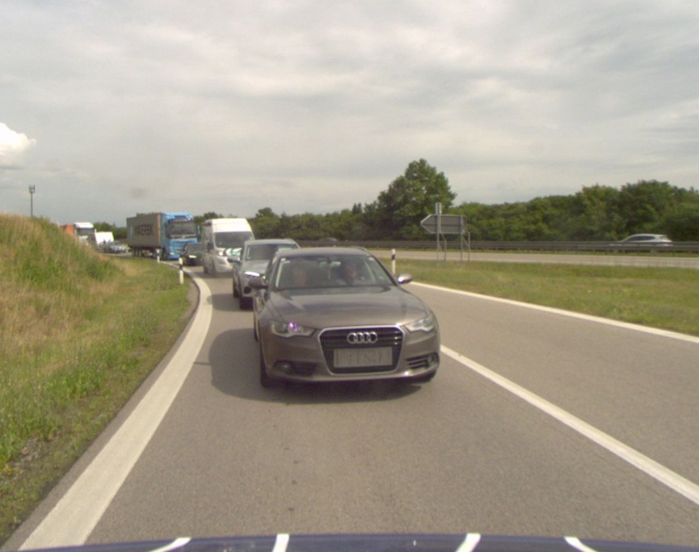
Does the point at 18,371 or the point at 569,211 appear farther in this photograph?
the point at 569,211

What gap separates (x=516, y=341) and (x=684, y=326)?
148 inches

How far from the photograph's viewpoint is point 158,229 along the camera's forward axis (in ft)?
153

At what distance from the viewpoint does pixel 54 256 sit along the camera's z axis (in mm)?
21066

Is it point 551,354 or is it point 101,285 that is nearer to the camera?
point 551,354

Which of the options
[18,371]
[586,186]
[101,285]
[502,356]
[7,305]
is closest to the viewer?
[502,356]

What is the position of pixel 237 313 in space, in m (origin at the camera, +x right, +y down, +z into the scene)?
(-2.70, 0.87, 12.98)

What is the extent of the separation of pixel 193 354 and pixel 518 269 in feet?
78.0

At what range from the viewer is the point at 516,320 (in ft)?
38.0

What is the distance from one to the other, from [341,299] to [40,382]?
4070 mm

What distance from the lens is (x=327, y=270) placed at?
710cm

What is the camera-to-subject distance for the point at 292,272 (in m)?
6.99

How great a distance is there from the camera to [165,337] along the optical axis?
10.1 meters

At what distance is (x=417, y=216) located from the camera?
264 ft

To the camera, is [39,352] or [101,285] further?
[101,285]

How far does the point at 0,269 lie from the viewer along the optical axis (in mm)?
14678

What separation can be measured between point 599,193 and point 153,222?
156 ft

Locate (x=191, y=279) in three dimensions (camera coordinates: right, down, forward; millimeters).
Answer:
(-7243, 127, 24631)

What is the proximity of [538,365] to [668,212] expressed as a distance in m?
55.0

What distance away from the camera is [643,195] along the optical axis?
58.7 m

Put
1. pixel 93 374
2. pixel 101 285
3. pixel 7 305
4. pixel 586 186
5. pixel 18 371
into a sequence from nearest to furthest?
pixel 93 374 < pixel 18 371 < pixel 7 305 < pixel 101 285 < pixel 586 186

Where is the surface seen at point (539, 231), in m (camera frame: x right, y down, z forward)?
(19.94, -4.96, 63.90)

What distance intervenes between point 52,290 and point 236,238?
12152 mm
